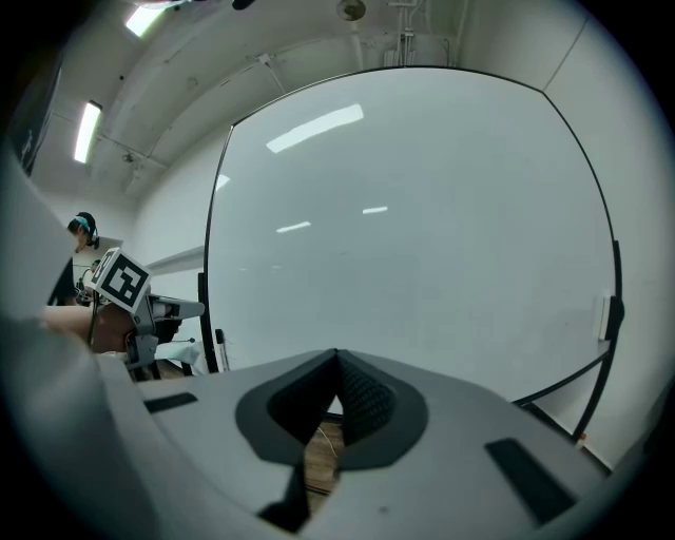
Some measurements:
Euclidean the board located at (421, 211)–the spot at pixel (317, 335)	25.7 centimeters
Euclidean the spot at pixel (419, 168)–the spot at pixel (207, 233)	55.3 centimeters
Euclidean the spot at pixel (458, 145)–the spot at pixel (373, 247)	23.4 centimeters
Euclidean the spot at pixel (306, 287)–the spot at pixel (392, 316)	15.0 centimeters
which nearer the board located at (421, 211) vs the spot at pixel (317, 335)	the board located at (421, 211)
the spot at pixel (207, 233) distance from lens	39.2 centimeters
